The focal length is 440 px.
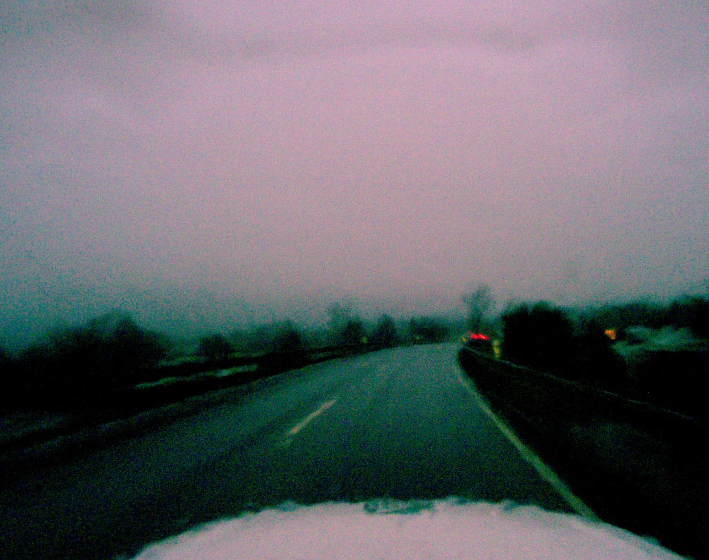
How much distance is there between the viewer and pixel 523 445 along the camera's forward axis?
5.76 meters

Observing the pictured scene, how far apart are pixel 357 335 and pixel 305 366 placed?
1774cm

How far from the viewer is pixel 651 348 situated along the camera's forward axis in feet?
20.5

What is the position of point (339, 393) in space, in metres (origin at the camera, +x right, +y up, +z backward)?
(-0.35, -2.66, -10.34)

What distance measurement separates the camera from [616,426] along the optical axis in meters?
5.59

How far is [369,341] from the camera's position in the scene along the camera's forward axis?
121 ft

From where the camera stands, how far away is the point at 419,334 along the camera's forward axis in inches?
2410

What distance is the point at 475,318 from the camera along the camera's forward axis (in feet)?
43.1

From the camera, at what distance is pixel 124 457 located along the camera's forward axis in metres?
5.48

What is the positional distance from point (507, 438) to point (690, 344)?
2.71m

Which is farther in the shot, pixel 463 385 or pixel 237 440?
pixel 463 385

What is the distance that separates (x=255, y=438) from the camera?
21.0ft

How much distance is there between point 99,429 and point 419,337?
5585cm

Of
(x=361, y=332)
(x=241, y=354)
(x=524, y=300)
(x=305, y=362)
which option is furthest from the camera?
(x=524, y=300)

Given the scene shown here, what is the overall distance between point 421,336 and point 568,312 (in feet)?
72.4

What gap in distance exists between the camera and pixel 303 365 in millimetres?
19945

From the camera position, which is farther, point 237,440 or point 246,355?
point 246,355

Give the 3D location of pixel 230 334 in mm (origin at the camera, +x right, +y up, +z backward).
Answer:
(-4081, -1828, -15087)

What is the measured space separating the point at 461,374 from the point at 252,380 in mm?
6970

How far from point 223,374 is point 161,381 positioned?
10.4ft

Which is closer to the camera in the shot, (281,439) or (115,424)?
(281,439)

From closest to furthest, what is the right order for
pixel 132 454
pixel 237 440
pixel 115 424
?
pixel 132 454 < pixel 237 440 < pixel 115 424

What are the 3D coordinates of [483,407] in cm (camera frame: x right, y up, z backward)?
(268, -259, -876)
